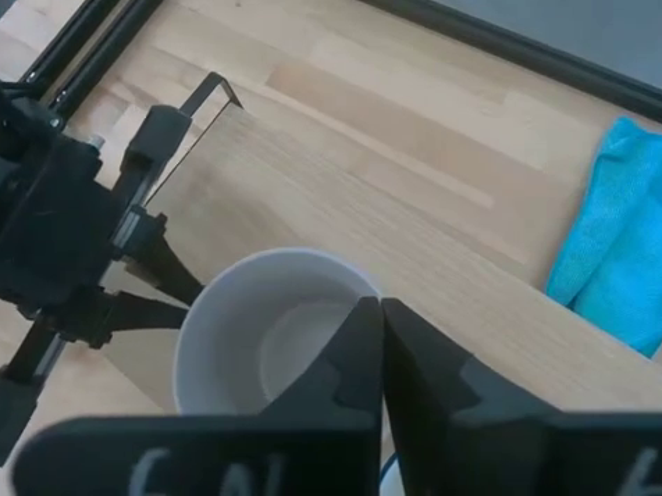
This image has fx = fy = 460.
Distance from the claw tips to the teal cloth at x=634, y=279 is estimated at 35.0 centimeters.
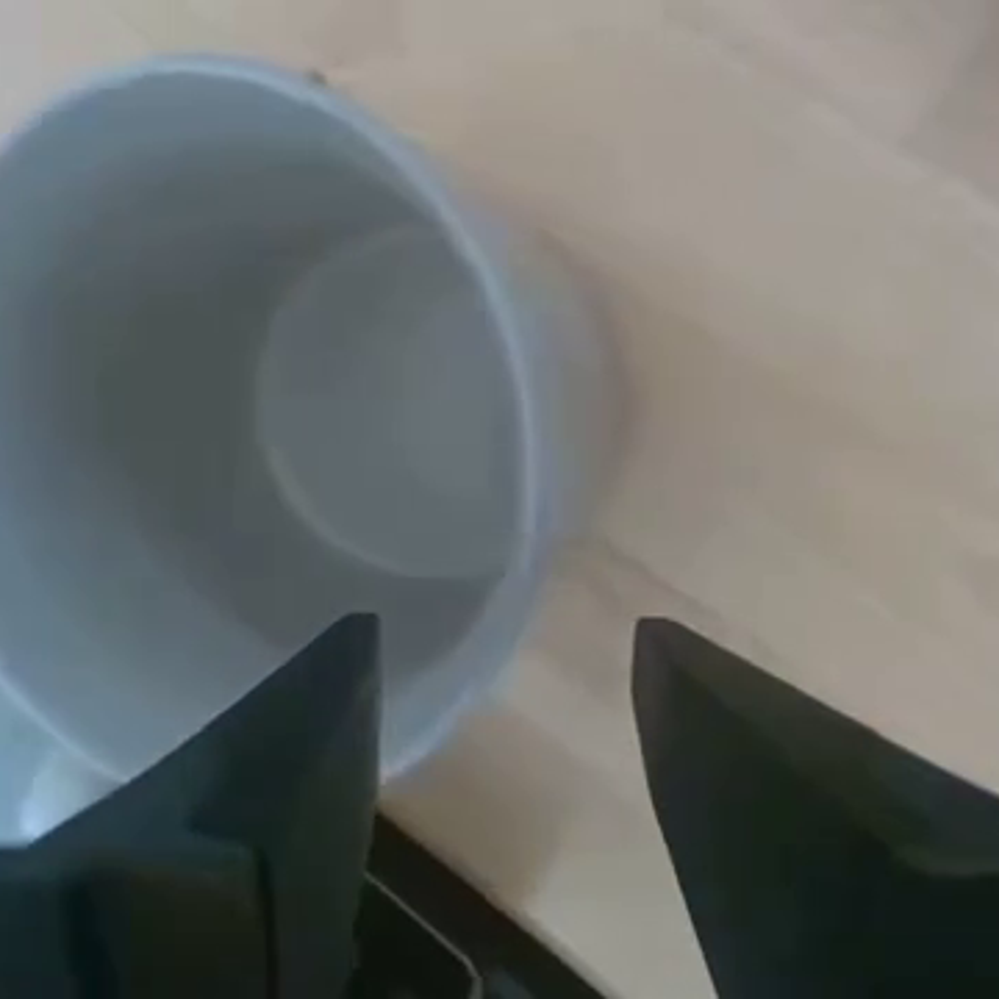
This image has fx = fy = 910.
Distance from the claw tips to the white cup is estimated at 13.5 centimeters.
